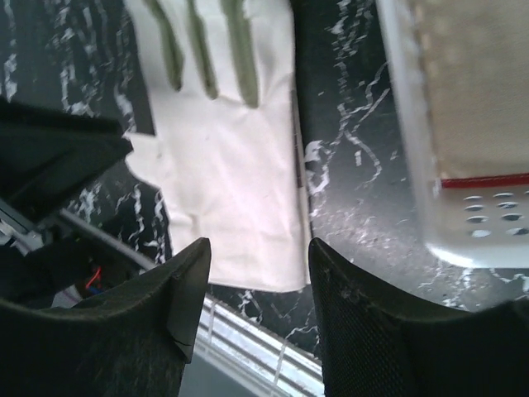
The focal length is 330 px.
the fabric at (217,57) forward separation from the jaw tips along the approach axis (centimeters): 16
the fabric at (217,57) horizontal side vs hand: left
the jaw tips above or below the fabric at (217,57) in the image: below
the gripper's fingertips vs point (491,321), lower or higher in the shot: higher
